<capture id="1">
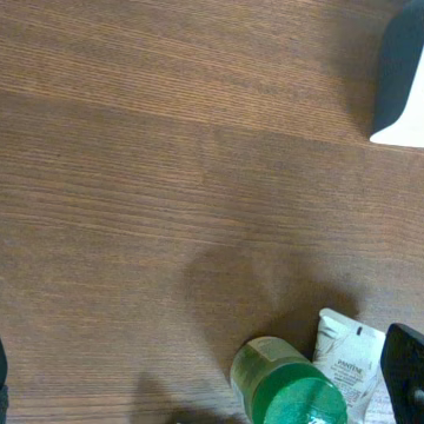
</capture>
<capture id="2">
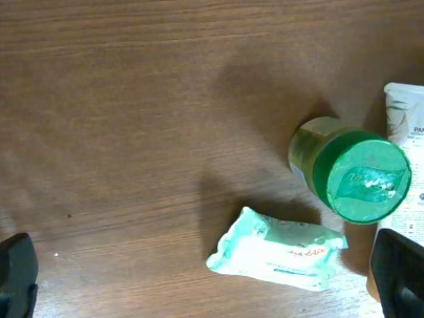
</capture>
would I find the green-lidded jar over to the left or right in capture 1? right
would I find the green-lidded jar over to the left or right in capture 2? right
